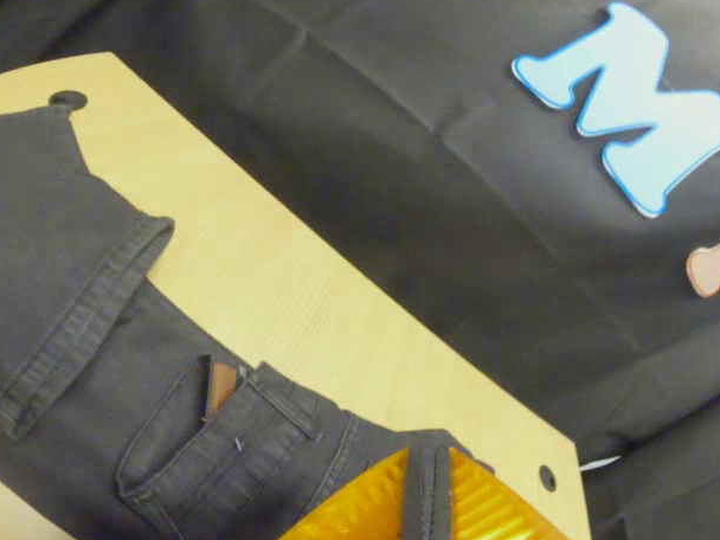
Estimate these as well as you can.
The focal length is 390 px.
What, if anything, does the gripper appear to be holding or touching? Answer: It appears to be at the dark denim clothing, though it's hard to tell whether it is gripping it.
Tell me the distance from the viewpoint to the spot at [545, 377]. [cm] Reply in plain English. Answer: The spot at [545, 377] sits 72.8 cm from the camera.
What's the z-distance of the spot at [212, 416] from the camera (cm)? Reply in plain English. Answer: The distance from the camera to the spot at [212, 416] is 27.0 cm.
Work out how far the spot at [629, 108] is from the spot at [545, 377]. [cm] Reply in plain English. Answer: The spot at [629, 108] and the spot at [545, 377] are 64.4 cm apart.
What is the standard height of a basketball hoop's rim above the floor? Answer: 10 feet (about 3.05 metres)
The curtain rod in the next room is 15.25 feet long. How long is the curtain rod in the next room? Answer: The curtain rod is 15.25 feet long.
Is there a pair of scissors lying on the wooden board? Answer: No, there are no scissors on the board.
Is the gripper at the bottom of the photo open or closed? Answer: Closed, or very nearly so.
